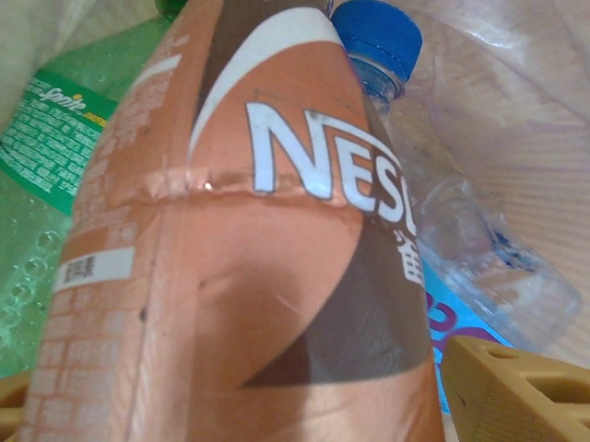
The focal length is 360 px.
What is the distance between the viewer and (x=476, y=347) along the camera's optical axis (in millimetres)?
81

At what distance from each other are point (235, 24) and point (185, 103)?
0.066ft

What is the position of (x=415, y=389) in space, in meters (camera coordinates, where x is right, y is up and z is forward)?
(0.022, -0.029, 0.062)

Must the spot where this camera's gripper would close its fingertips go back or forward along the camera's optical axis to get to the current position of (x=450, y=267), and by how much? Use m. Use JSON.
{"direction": "forward", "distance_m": 0.046}

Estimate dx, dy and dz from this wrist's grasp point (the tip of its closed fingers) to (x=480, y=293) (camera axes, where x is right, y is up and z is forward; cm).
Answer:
(6.7, 0.9, 3.8)

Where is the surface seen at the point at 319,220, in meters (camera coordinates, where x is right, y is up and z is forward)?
(0.005, 0.000, 0.060)

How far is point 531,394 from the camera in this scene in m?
0.06

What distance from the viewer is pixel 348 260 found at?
60 millimetres

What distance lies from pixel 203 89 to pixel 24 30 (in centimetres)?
18.3

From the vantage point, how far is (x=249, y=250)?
56 mm

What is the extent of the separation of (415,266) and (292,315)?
0.03m

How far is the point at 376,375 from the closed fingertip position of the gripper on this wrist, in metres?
0.04

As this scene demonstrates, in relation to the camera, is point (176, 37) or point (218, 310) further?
point (176, 37)

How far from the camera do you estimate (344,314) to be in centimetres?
5.8

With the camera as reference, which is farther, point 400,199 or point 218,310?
point 400,199

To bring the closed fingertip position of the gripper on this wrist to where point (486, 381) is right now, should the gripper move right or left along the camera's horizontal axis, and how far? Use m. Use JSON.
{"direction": "right", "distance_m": 0.038}

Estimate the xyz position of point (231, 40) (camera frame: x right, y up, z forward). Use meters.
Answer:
(-0.011, 0.034, 0.068)

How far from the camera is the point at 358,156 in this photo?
68mm

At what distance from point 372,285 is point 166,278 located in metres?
0.03

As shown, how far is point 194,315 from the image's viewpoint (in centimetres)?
5.1

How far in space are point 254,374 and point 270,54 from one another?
0.185 feet

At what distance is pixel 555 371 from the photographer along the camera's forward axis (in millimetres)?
70

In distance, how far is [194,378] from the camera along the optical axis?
4.9cm

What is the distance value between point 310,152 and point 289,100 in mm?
11
